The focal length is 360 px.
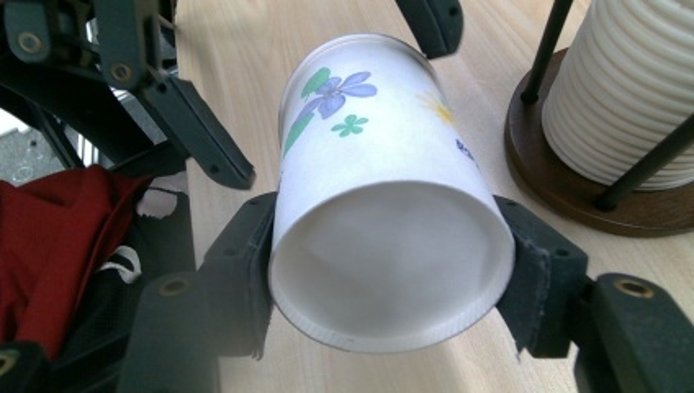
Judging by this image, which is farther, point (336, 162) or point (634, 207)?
point (634, 207)

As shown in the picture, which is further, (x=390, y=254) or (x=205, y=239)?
(x=205, y=239)

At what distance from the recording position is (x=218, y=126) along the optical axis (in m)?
0.11

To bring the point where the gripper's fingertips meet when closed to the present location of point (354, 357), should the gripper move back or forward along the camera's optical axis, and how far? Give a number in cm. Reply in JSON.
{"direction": "forward", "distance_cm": 5.4}

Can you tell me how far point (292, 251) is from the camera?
6.3cm

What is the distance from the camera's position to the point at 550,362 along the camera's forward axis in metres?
0.15

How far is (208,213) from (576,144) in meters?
0.20

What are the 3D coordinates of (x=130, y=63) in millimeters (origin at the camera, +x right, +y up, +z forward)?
(-60, 37, 97)

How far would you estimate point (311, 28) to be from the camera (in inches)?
10.18

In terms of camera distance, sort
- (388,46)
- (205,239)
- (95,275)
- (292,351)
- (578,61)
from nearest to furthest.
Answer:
(388,46), (578,61), (292,351), (205,239), (95,275)

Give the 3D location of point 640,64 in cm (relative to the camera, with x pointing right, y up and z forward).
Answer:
(9.1, 4.1, 10.9)

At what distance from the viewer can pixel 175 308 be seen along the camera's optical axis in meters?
0.05

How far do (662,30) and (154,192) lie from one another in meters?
0.35

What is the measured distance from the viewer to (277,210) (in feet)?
0.23

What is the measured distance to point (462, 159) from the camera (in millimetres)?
66

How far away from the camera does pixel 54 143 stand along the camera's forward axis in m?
1.10

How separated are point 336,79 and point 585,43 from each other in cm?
10.2

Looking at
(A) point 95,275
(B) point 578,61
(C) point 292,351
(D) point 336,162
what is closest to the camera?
(D) point 336,162

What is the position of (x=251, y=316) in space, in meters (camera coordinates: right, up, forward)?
(-0.017, -0.021, 0.063)

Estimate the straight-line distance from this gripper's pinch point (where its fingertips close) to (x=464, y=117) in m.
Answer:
0.12

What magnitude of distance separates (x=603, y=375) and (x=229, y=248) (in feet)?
0.22

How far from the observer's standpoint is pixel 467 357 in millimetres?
156

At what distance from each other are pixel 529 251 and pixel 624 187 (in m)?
0.10

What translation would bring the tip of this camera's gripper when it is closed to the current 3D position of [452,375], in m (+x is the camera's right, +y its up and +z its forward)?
(0.037, -0.072, 0.042)

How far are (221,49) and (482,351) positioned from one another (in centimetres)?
26.5

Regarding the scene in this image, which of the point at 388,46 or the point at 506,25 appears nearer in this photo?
the point at 388,46

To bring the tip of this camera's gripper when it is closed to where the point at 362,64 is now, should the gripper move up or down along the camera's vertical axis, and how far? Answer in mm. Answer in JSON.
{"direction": "up", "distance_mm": 41}
